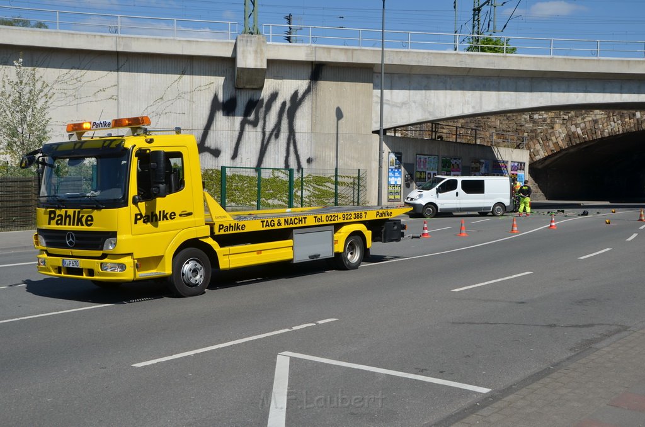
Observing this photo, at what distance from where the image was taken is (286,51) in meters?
32.0

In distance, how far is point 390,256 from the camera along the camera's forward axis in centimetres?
1622

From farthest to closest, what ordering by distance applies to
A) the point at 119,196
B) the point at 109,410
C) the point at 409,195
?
the point at 409,195 → the point at 119,196 → the point at 109,410

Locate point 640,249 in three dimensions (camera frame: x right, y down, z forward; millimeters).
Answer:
(8796, 985, 18062)

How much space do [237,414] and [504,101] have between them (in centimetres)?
3163

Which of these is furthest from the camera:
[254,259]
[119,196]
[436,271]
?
[436,271]

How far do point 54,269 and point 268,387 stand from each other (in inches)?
219

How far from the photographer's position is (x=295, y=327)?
8344mm

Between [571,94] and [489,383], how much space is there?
31.4 metres

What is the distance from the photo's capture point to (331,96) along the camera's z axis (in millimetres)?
33312

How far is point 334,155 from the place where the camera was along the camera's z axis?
33.4m

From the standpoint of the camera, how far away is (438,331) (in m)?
8.22

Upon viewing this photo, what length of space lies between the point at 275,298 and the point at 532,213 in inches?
1068

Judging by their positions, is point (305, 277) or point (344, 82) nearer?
point (305, 277)

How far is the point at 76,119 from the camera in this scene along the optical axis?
30609mm

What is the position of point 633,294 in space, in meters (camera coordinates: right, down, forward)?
(5.28, 1.38, 11.09)

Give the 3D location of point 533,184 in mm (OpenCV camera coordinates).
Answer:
(16801, -2335, 52031)

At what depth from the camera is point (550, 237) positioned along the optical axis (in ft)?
70.4

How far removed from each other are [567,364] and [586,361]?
256 mm

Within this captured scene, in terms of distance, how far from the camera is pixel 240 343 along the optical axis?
24.7ft

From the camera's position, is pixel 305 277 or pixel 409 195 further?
pixel 409 195

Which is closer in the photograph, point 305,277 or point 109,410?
point 109,410

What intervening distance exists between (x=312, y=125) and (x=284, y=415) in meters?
28.5
